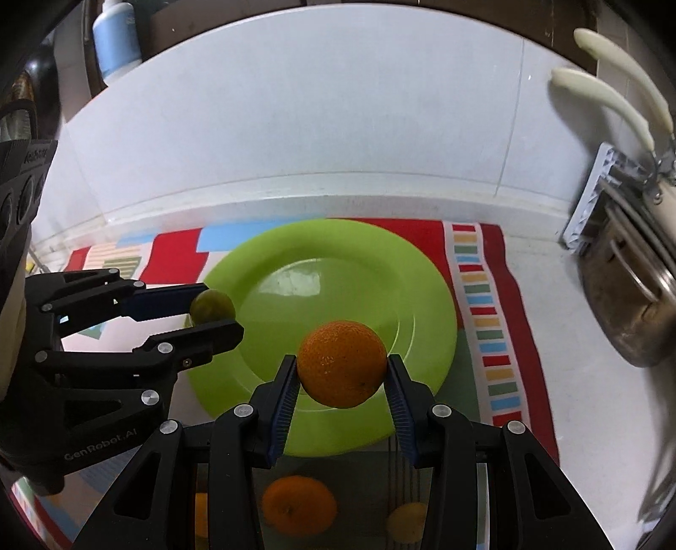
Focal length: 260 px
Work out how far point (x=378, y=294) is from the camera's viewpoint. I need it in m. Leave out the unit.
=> 0.220
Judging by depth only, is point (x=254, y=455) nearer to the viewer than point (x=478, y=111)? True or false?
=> True.
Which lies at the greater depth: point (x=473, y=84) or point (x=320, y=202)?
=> point (x=320, y=202)
